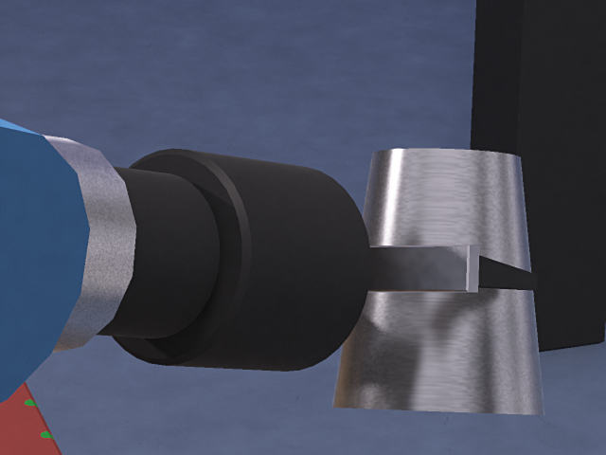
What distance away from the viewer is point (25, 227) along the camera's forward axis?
67.1 cm

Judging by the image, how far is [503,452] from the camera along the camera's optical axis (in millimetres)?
2402

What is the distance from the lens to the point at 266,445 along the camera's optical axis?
2.41 meters

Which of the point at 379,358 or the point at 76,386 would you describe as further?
the point at 76,386

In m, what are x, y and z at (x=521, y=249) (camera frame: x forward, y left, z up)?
(0.871, -0.071, -0.007)

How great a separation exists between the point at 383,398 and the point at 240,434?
5.188 ft

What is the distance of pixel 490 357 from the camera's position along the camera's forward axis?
853 millimetres

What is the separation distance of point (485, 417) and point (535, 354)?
5.247 feet

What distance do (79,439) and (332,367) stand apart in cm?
27.5

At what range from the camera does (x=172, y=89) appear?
3.21 metres

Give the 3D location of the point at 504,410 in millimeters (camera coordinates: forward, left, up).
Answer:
(852, -64, -59)

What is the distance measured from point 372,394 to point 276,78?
2404mm

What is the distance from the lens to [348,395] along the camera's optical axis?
0.86 meters

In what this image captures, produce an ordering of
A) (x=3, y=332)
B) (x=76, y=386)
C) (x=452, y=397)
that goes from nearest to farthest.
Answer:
1. (x=3, y=332)
2. (x=452, y=397)
3. (x=76, y=386)

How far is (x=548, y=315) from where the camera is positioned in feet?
8.42

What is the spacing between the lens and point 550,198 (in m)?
2.51

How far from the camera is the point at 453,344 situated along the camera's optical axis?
850 millimetres

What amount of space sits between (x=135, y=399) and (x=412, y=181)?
1.64m

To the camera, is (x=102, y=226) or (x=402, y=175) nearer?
(x=102, y=226)

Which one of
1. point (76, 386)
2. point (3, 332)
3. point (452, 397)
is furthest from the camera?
point (76, 386)

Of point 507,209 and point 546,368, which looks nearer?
point 507,209

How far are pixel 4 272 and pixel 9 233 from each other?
0.01 meters

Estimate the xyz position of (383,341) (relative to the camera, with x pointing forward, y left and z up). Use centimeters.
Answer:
(85.7, -2.6, -3.7)
